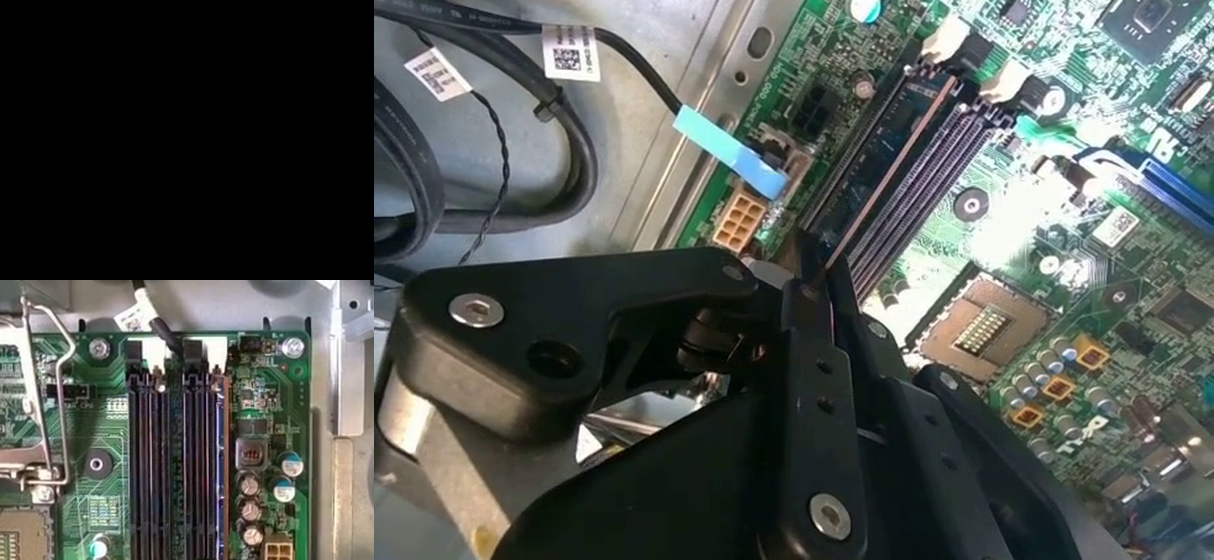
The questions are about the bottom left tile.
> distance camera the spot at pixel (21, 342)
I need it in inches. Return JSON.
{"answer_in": 6.2}
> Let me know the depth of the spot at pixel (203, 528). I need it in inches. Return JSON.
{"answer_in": 6.9}
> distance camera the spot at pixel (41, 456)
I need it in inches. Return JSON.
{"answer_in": 7.0}
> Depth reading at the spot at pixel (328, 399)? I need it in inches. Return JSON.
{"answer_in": 7.4}
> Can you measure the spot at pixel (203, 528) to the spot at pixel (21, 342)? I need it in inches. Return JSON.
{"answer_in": 3.5}
